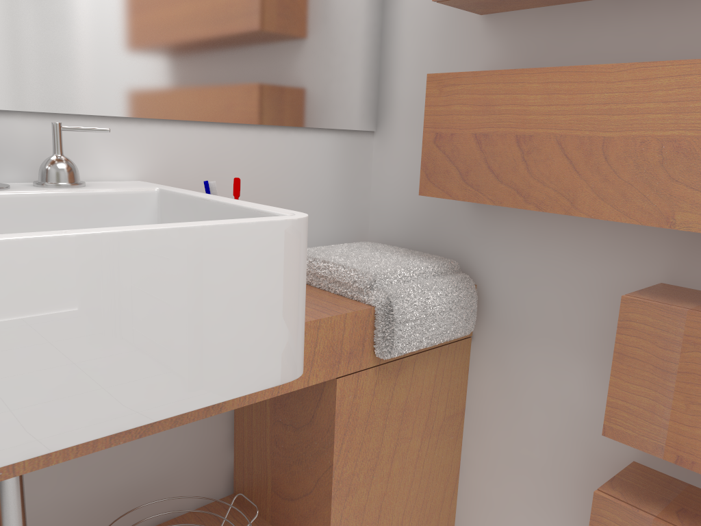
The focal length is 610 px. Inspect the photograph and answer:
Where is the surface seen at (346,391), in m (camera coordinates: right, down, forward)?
(-0.01, 0.24, 1.15)

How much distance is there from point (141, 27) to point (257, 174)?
379 mm

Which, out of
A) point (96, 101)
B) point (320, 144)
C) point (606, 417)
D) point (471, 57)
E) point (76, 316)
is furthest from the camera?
point (320, 144)

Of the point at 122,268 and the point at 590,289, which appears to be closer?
the point at 122,268

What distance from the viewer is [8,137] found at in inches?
39.8

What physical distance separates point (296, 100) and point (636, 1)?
705 mm

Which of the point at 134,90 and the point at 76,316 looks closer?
the point at 76,316

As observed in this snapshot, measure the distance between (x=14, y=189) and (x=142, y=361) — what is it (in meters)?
0.46

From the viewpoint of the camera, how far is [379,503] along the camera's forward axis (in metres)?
1.29

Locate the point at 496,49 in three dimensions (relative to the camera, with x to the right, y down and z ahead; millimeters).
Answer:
(309, -451, 1284)

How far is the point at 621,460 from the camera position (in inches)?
46.4

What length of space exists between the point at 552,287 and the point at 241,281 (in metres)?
0.76

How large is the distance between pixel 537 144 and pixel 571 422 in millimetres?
580

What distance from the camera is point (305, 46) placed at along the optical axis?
137 centimetres

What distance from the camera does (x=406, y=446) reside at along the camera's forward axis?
4.32 ft

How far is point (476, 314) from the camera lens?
4.36ft

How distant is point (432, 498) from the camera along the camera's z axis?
1.42m

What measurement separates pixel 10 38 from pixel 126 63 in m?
0.19

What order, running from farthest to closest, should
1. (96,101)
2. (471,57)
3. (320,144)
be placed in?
1. (320,144)
2. (471,57)
3. (96,101)

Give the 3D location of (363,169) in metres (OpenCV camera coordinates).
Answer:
(0.03, -0.24, 1.57)

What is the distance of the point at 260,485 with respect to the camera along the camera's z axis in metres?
1.37

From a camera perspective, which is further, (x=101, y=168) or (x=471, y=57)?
(x=471, y=57)

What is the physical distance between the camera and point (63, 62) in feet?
3.41
